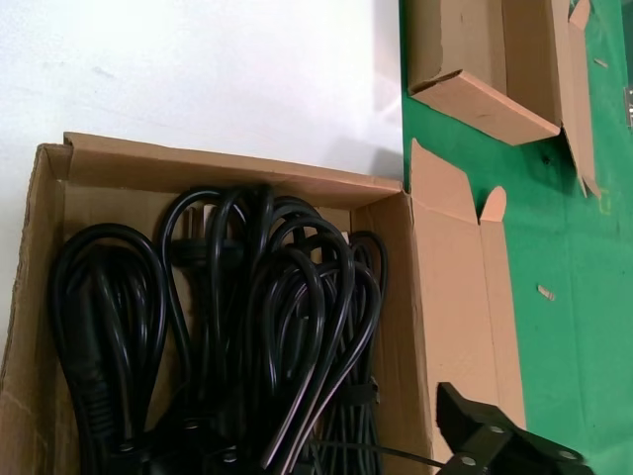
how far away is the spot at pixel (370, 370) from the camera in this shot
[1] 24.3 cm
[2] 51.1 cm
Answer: 1
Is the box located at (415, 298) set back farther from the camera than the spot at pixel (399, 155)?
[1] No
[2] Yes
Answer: 1
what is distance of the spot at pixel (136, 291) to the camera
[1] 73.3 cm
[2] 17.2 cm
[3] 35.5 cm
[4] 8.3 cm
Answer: 2
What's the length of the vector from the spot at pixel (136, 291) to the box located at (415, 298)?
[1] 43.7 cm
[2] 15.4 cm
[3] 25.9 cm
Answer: 2
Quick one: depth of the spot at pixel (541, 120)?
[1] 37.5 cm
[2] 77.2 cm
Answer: 1
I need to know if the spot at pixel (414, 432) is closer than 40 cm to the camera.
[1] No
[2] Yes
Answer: 2
